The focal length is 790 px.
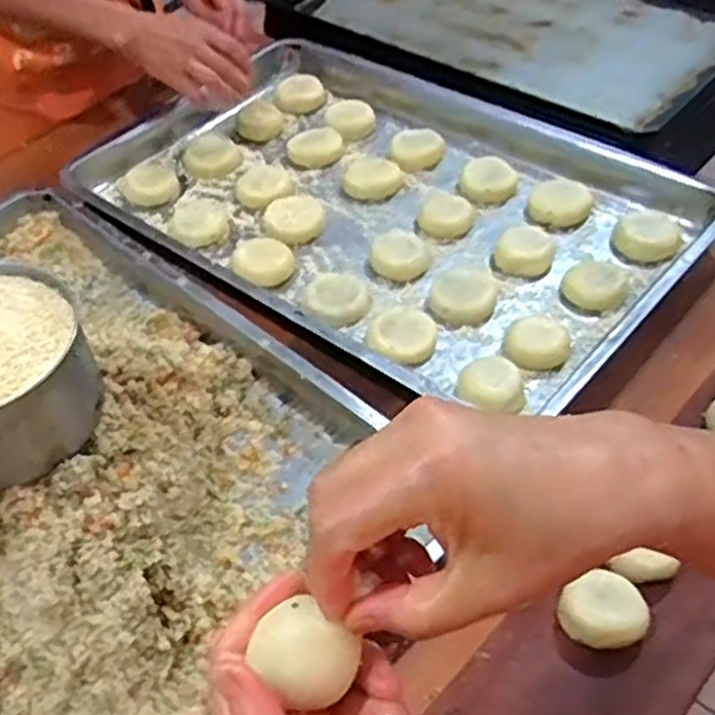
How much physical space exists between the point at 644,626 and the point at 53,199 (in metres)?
0.68

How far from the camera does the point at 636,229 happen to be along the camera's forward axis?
0.81m

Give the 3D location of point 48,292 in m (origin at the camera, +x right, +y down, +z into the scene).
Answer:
(-0.209, -0.044, 0.520)

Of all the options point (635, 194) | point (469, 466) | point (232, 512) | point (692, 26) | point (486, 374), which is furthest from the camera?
point (692, 26)

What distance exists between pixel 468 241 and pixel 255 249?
214 mm

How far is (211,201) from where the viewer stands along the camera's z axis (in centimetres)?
86.6

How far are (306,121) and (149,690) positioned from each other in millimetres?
724

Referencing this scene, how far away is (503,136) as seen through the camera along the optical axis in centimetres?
93.4

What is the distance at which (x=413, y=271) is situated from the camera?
783 millimetres

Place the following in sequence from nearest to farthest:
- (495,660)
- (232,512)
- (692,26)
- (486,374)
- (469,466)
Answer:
(469,466)
(495,660)
(232,512)
(486,374)
(692,26)

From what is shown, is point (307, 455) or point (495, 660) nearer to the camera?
point (495, 660)

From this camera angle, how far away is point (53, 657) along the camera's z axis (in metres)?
0.45

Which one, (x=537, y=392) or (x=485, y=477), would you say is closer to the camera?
(x=485, y=477)

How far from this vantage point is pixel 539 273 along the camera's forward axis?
31.60 inches

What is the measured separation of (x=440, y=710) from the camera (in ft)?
1.67

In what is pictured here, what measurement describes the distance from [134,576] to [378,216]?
1.650 feet

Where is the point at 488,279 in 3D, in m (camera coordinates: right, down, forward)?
(0.122, -0.072, 0.781)

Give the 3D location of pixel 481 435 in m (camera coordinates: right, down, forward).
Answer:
(0.042, 0.027, 0.279)

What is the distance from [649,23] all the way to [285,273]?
75.5 cm

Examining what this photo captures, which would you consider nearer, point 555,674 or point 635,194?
point 555,674

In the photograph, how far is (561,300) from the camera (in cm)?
77.7

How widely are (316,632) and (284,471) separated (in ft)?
1.09

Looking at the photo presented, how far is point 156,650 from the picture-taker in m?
0.49
